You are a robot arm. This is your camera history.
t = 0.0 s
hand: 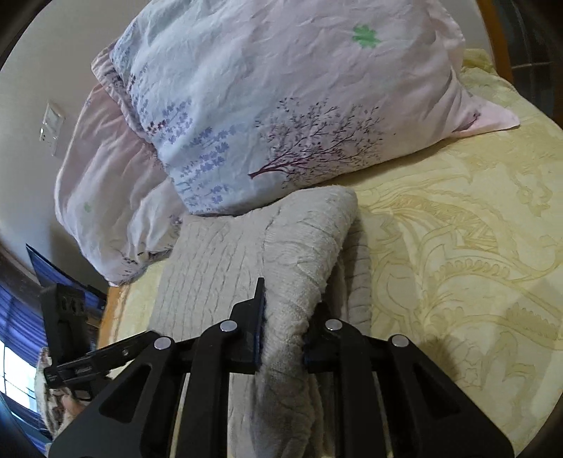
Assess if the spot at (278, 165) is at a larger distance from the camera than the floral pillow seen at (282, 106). yes
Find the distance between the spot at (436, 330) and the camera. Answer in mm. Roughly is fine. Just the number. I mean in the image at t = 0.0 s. 99
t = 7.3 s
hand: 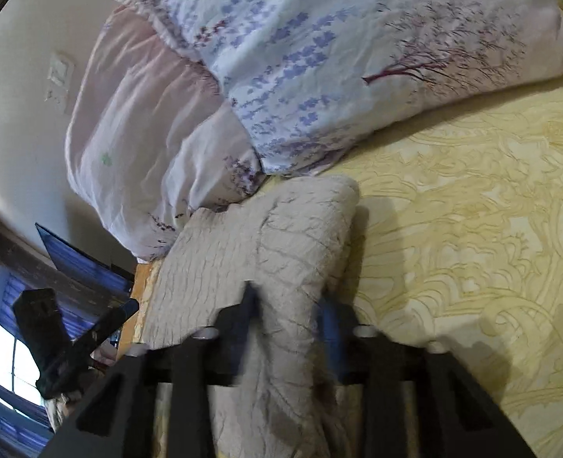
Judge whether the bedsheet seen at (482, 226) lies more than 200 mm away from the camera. no
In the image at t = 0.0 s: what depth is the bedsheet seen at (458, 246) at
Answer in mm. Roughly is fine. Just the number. 117
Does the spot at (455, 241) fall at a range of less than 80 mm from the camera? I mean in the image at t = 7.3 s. no
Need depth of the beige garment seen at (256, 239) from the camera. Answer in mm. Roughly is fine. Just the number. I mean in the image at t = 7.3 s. 159
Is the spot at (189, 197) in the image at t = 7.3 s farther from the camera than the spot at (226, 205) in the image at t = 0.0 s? yes
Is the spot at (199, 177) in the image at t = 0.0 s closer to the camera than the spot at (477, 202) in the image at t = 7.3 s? no
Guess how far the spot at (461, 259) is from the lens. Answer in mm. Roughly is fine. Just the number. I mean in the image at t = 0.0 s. 111
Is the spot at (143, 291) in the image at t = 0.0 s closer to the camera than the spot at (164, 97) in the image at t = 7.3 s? no
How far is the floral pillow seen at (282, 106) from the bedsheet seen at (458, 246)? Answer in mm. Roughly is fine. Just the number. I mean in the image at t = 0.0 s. 178
